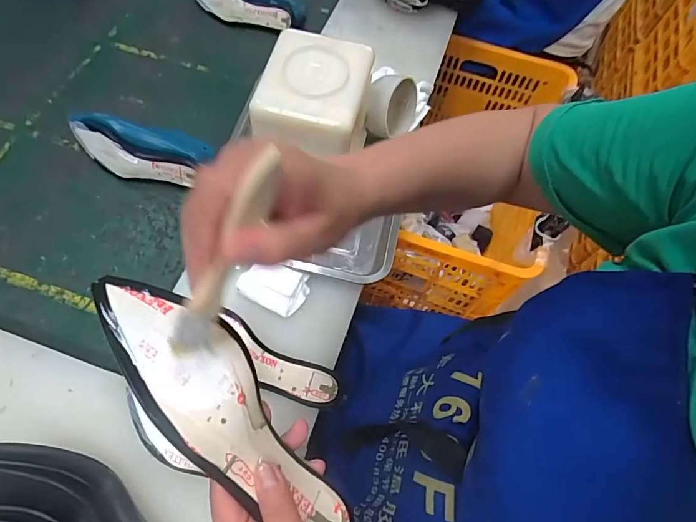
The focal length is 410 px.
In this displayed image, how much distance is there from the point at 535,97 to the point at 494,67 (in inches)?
5.20

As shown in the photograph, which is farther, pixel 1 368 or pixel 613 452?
pixel 1 368

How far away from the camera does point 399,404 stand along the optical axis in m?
0.438

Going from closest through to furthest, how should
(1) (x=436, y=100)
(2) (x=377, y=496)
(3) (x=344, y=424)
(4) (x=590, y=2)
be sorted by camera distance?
(2) (x=377, y=496) < (3) (x=344, y=424) < (4) (x=590, y=2) < (1) (x=436, y=100)

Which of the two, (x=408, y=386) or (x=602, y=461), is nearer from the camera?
(x=602, y=461)

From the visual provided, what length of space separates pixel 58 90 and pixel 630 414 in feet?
3.325

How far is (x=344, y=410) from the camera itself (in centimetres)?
53.4

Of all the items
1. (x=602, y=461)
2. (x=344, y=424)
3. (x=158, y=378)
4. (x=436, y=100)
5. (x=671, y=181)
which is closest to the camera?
(x=602, y=461)

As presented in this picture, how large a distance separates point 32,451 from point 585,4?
128.1cm

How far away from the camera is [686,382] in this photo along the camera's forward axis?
0.672 feet

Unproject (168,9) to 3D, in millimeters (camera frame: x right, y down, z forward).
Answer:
(-405, -553, 943)

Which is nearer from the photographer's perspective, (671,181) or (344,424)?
(671,181)

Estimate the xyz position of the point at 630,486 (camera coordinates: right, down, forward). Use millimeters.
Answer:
(128, 104, 194)

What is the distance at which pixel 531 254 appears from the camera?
0.810 metres

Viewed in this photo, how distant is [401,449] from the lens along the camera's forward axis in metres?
0.369

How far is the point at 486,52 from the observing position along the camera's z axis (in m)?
1.091

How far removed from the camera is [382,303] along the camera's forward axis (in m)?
1.043

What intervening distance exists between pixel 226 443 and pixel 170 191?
0.581m

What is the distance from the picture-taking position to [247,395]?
0.253 m

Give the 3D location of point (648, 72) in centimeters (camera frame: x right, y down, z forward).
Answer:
(98.6, -61.4, 154.7)

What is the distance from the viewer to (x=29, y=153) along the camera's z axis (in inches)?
28.12

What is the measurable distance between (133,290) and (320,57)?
0.408 m

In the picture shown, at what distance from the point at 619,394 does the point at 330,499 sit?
0.190m
